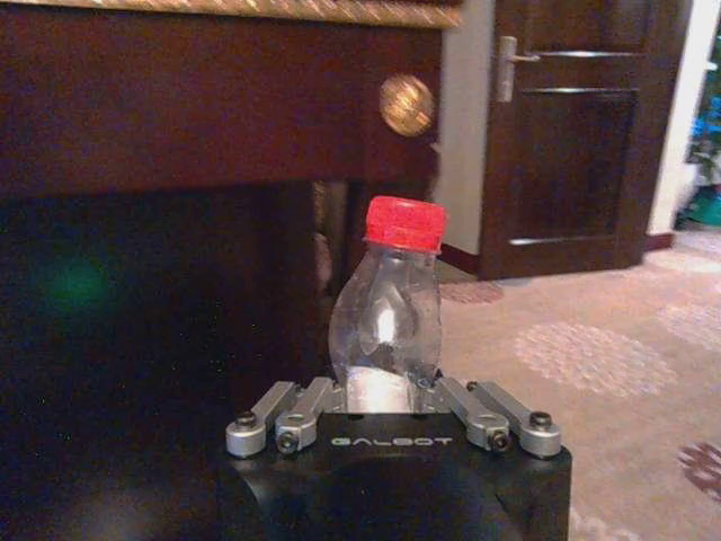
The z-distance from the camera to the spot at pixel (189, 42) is 32.6 cm.
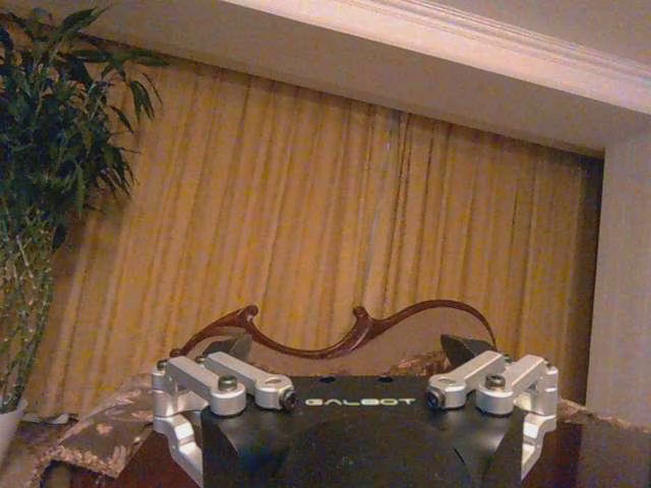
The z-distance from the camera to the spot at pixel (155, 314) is 242.6 cm.
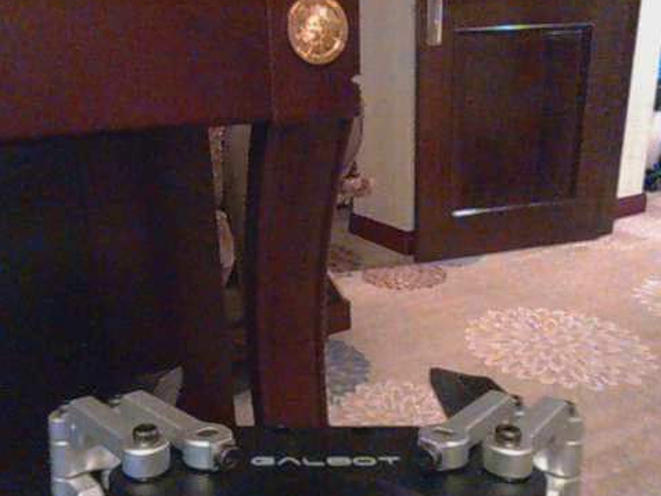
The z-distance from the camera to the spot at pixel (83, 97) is 34.0 cm.
